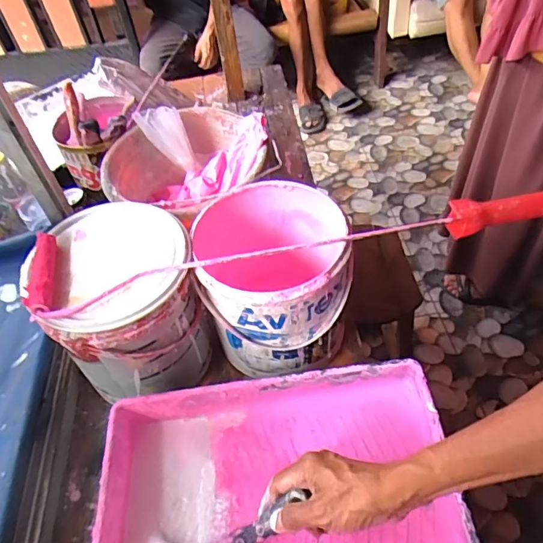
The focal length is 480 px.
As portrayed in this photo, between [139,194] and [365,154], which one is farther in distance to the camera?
[365,154]

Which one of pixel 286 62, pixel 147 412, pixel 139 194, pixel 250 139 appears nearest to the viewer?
pixel 147 412

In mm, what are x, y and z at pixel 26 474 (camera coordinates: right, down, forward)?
(-272, 225, 534)

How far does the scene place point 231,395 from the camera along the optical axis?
56.1 cm

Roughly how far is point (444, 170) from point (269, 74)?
1.13 meters

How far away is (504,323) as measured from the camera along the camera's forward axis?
149.3cm

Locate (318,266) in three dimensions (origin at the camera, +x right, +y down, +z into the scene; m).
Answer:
(0.069, -0.007, 0.701)

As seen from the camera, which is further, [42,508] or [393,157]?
[393,157]

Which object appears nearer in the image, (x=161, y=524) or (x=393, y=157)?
(x=161, y=524)

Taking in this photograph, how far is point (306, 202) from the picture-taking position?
2.003ft

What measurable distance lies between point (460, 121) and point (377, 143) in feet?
1.38

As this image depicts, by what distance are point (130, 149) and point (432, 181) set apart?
1502 millimetres

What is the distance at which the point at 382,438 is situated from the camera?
52.8cm

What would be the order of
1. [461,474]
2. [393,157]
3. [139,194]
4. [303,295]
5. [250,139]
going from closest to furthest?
[461,474], [303,295], [250,139], [139,194], [393,157]

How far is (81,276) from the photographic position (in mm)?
519

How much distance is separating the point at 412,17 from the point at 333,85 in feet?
1.43

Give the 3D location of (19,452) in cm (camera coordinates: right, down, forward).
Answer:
(-28.3, 20.4, 54.2)

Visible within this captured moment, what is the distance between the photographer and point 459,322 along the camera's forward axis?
1519 millimetres

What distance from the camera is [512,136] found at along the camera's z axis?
3.589 feet

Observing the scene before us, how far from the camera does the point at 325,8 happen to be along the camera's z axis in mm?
2197

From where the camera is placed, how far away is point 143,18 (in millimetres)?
2475

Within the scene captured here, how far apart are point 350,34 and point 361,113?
0.39 metres

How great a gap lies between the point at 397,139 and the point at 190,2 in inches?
41.99
